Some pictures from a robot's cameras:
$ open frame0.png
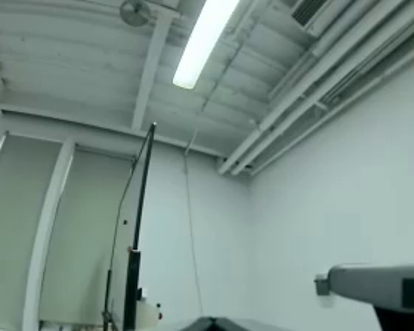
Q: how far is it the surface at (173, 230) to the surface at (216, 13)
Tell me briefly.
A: They're about 1.88 metres apart.
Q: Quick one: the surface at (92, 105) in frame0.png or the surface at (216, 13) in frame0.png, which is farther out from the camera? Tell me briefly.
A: The surface at (92, 105) in frame0.png, I'd say.
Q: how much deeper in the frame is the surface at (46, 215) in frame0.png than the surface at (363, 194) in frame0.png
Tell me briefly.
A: It's 0.37 metres deeper.
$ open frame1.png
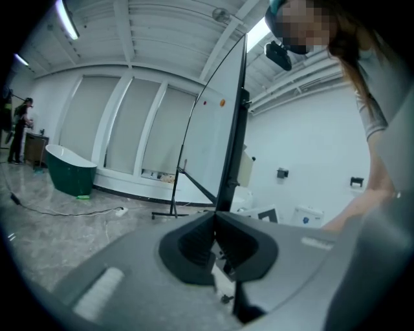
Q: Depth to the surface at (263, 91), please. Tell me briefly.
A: 1.41 metres, roughly.
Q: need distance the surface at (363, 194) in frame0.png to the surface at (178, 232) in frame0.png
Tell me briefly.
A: roughly 1.71 metres
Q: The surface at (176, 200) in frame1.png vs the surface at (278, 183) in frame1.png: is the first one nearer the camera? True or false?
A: False.
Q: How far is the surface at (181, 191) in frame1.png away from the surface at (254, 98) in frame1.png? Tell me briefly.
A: Roughly 2.33 metres.
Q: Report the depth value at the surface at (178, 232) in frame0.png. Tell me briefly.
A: Roughly 2.21 metres.
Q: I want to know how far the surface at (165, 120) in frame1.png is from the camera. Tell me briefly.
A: 1.73 metres, roughly.
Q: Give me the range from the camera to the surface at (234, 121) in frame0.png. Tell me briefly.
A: It's roughly 2.54 metres from the lens.
